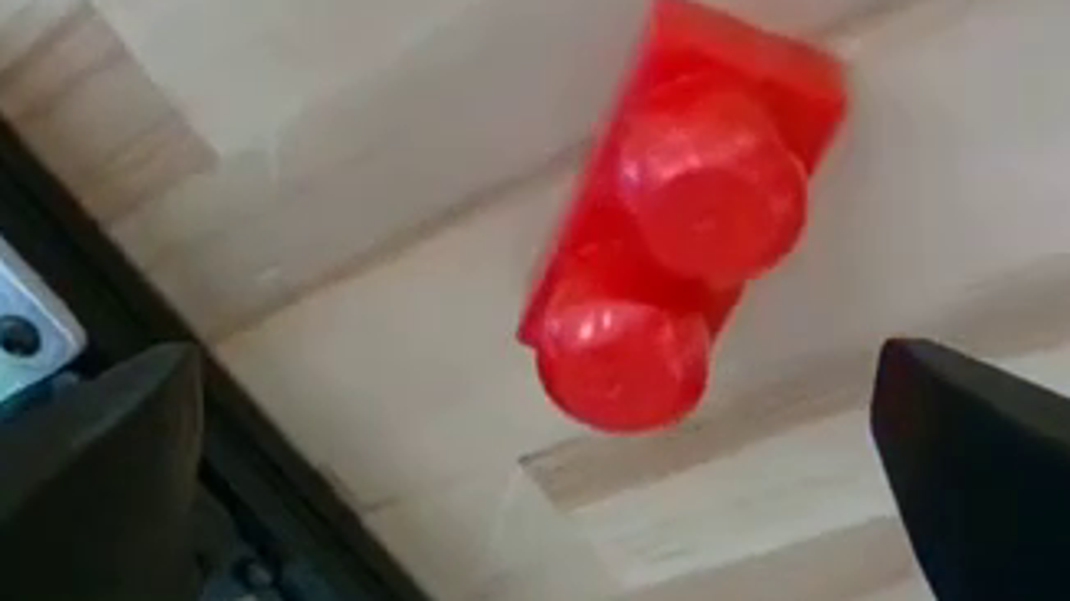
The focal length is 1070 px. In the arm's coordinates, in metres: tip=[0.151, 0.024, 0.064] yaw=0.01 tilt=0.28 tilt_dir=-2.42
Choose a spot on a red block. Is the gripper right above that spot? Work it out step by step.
Red block: pixel (684, 221)
Going straight down, the gripper lands at: (603, 124)
Error right in the picture: about 0.013 m
Error up in the picture: about -0.005 m
Picture right, in the arm's axes = (cos(yaw), sin(yaw)) = (cos(0.01), sin(0.01)) = (1.000, 0.010)
Picture up, in the arm's axes = (-sin(yaw), cos(yaw)) = (-0.010, 1.000)
Move = error right * picture right + error up * picture up = 0.013 * (1.000, 0.010) + (-0.005) * (-0.010, 1.000) = (0.013, -0.005) m
New position = tip + move = (0.151, 0.024) + (0.013, -0.005) = (0.164, 0.019) m
Distance to move = sqrt(0.013^2 + (-0.005)^2) = 0.014 m
Lined up (within 0.02 m)? 0.014 < 0.02, so yes
